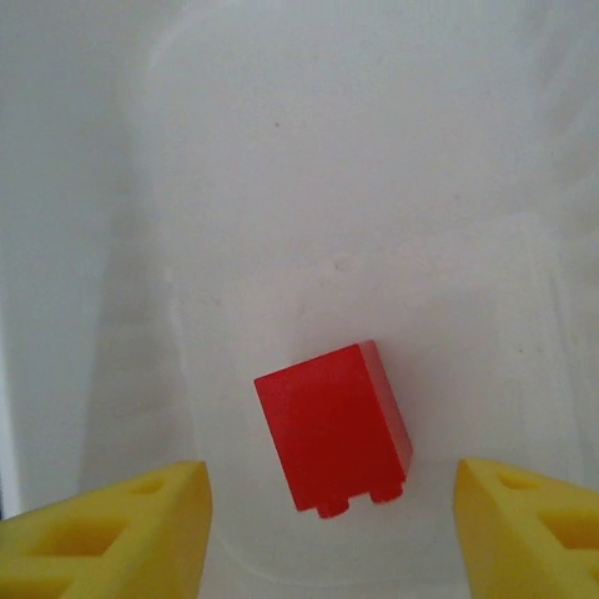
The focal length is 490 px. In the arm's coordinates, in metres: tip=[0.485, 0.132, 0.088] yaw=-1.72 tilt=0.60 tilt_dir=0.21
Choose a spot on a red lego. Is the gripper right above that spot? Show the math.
Red lego: at (331, 424)
Where the gripper would land: (361, 448)
Offset right in the image ≈ -0.008 m
Offset up in the image ≈ 0.006 m
Image right, in the arm's axes = (cos(yaw), sin(yaw)) = (cos(-1.72), sin(-1.72)) = (-0.149, -0.989)
Image up, in the arm's axes = (-sin(yaw), cos(yaw)) = (0.989, -0.149)
Move = offset right · image right + offset up · image up = -0.008 · (-0.149, -0.989) + 0.006 · (0.989, -0.149) = (0.007, 0.007) m
Goal = tip + move = (0.485, 0.132) + (0.007, 0.007) = (0.492, 0.139) m
Distance to move = √(0.007² + 0.007²) = 0.010 m
Lined up (within 0.02 m)? 0.010 < 0.02, so yes
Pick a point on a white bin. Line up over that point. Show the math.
White bin: at (79, 187)
Where the gripper would land: (361, 448)
Offset right in the image ≈ -0.091 m
Offset up in the image ≈ 0.078 m
Image right, in the arm's axes = (cos(yaw), sin(yaw)) = (cos(-1.72), sin(-1.72)) = (-0.149, -0.989)
Image up, in the arm's axes = (-sin(yaw), cos(yaw)) = (0.989, -0.149)
Move = offset right · image right + offset up · image up = -0.091 · (-0.149, -0.989) + 0.078 · (0.989, -0.149) = (0.091, 0.078) m
Goal = tip + move = (0.485, 0.132) + (0.091, 0.078) = (0.576, 0.210) m
Distance to move = √(0.091² + 0.078²) = 0.120 m
Lined up to begin with (within 0.02 m)? 0.120 ≥ 0.02, so no
